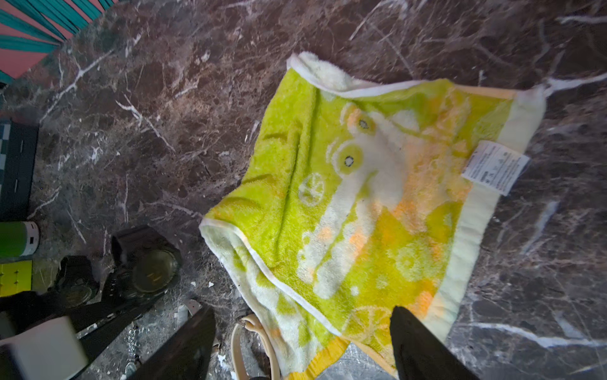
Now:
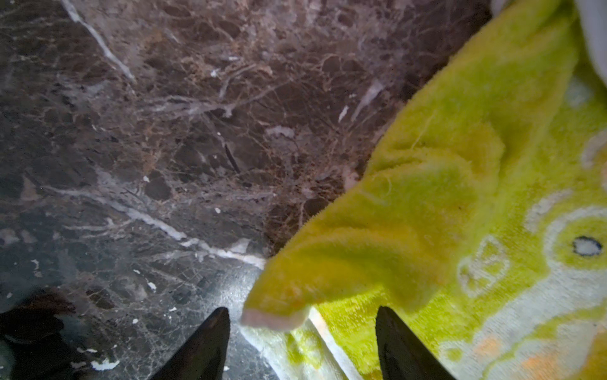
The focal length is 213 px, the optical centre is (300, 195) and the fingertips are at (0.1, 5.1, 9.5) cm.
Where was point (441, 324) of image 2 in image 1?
[297, 224]
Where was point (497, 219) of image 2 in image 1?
[316, 162]
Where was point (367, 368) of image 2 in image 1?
[271, 263]
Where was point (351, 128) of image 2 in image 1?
[250, 143]
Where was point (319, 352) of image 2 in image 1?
[246, 256]
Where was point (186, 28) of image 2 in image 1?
[190, 126]
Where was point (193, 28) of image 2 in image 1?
[192, 125]
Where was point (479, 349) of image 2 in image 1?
[321, 235]
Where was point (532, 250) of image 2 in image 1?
[331, 172]
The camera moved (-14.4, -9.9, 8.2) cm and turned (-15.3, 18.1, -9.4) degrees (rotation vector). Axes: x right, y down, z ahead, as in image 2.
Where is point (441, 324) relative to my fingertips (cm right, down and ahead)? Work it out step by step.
Match in image 1: (297, 224)
Lens distortion: small
Corrected for the turn = (297, 224) rotated by (15.3, -18.1, 9.4) degrees = (227, 160)
Parallax in x = 227 - 441 = -214 px
Pixels from centre = 227 - 300 = -73 px
Depth = (focal length * move right - pixels from centre * move ahead) / parallax = (213 * (-14.4) - (-73) * 8.2) / (-214) = (-3067.2 - (-598.6)) / (-214) = -2468.6 / (-214) = 11.5 cm
Right of the camera ≈ 7.7 cm
Down from the camera ≈ 6.5 cm
Offset = (right, down, depth) - fingertips = (7.7, 6.5, 11.5) - (0.1, 5.1, 9.5) = (7.6, 1.4, 2.0) cm
Would closing now pinch that exact spot? no
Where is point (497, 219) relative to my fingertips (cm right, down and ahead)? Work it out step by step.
Match in image 1: (316, 162)
Lens distortion: small
Corrected for the turn = (316, 162) rotated by (15.3, -18.1, 9.4) degrees = (257, 96)
Parallax in x = 257 - 497 = -240 px
Pixels from centre = 257 - 300 = -43 px
Depth = (focal length * move right - pixels from centre * move ahead) / parallax = (213 * (-14.4) - (-43) * 8.2) / (-240) = (-3067.2 - (-352.6)) / (-240) = -2714.6 / (-240) = 11.3 cm
Right of the camera = (x - centre x) * depth / focal length = (497 - 300) * 11.3 / 213 = 10.5 cm
Down from the camera = (y - centre y) * depth / focal length = (219 - 195) * 11.3 / 213 = 1.3 cm
Offset = (right, down, depth) - fingertips = (10.5, 1.3, 11.3) - (0.1, 5.1, 9.5) = (10.4, -3.8, 1.8) cm
Would closing now pinch that exact spot? no
